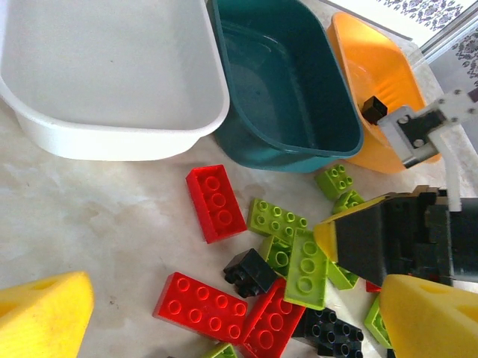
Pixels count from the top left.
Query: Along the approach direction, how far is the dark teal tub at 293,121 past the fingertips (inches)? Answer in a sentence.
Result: The axial distance from the jaws to the dark teal tub at 293,121 is 11.9 inches.
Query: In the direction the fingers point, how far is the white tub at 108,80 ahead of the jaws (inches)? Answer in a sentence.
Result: Along the gripper's pointing direction, the white tub at 108,80 lies ahead of the fingertips by 8.7 inches.
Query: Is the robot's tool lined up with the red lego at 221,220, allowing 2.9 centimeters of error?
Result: No.
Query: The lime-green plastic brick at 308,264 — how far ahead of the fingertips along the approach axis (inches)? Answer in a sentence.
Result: The remaining forward travel before the fingers are even with the lime-green plastic brick at 308,264 is 4.8 inches.
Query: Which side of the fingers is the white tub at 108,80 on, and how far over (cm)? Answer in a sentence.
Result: Seen from the wrist camera, the white tub at 108,80 is offset from the fingertips by 12.2 centimeters left.
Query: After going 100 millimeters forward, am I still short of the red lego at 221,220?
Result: Yes.
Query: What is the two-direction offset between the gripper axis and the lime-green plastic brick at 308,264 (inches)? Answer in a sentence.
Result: To center the lime-green plastic brick at 308,264 on the tool axis, the gripper moves 2.4 inches right and 3.9 inches down.
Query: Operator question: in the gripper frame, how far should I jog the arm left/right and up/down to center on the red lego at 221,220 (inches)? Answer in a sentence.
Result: To center the red lego at 221,220 on the tool axis, the gripper moves 0.5 inches left and 2.7 inches down.
